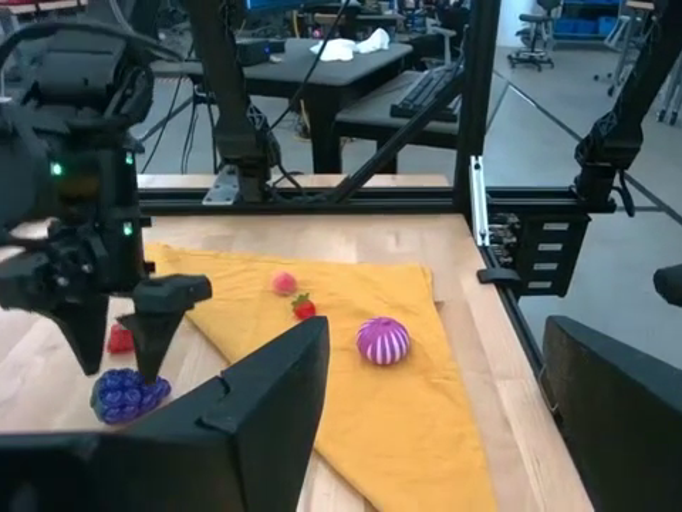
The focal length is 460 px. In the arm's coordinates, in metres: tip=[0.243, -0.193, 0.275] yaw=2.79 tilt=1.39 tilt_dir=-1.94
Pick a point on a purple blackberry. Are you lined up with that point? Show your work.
Purple blackberry: pixel (125, 398)
Going straight down, the gripper lands: below the picture
Offset right in the picture: about -0.231 m
Offset up in the picture: about 0.199 m
Picture right, in the arm's axes = (cos(yaw), sin(yaw)) = (cos(2.79), sin(2.79)) = (-0.939, 0.344)
Picture up, in the arm's axes = (-sin(yaw), cos(yaw)) = (-0.344, -0.939)
Move = offset right * picture right + offset up * picture up = -0.231 * (-0.939, 0.344) + 0.199 * (-0.344, -0.939) = (0.148, -0.266) m
New position = tip + move = (0.243, -0.193) + (0.148, -0.266) = (0.391, -0.459) m
Distance to move = sqrt(0.148^2 + (-0.266)^2) = 0.304 m
Lined up (within 0.02 m)? 0.304 >= 0.02, so no
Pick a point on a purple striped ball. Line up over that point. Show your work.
Purple striped ball: pixel (384, 340)
Going straight down, the gripper lands: below the picture
Offset right in the picture: about -0.007 m
Offset up in the picture: about 0.282 m
Picture right, in the arm's axes = (cos(yaw), sin(yaw)) = (cos(2.79), sin(2.79)) = (-0.939, 0.344)
Picture up, in the arm's axes = (-sin(yaw), cos(yaw)) = (-0.344, -0.939)
Move = offset right * picture right + offset up * picture up = -0.007 * (-0.939, 0.344) + 0.282 * (-0.344, -0.939) = (-0.090, -0.267) m
New position = tip + move = (0.243, -0.193) + (-0.090, -0.267) = (0.153, -0.460) m
Distance to move = sqrt((-0.090)^2 + (-0.267)^2) = 0.282 m
Lined up before the move (within 0.02 m)? 0.282 >= 0.02, so no
